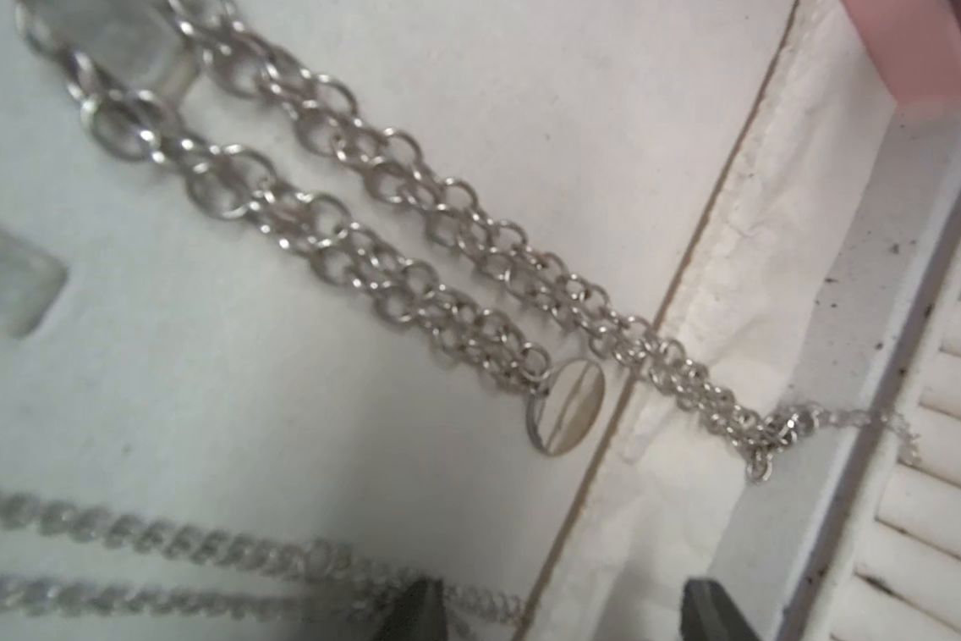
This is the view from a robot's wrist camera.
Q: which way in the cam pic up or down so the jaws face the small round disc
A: Up.
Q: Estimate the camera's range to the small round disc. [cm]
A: 10.7cm.
